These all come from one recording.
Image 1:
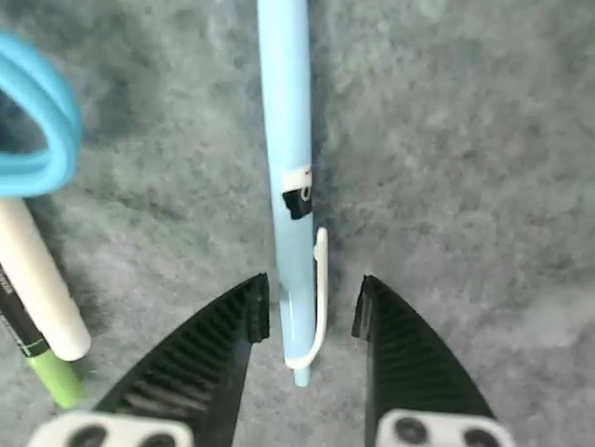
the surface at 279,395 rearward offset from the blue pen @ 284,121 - 5 cm
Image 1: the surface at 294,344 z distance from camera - 14 cm
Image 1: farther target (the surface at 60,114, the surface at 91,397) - The surface at 91,397
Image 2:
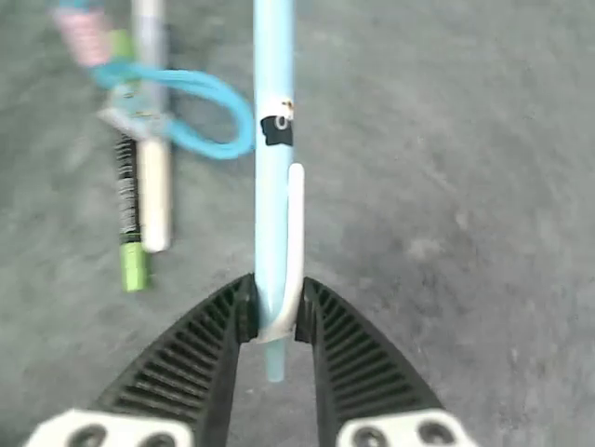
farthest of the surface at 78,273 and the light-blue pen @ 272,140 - The surface at 78,273
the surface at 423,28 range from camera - 30 cm
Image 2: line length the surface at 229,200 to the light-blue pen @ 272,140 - 13 cm
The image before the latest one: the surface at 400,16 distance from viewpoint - 11 cm
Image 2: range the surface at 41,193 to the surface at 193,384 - 20 cm
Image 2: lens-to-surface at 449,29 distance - 30 cm
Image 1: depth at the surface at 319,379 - 15 cm
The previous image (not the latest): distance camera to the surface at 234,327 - 11 cm
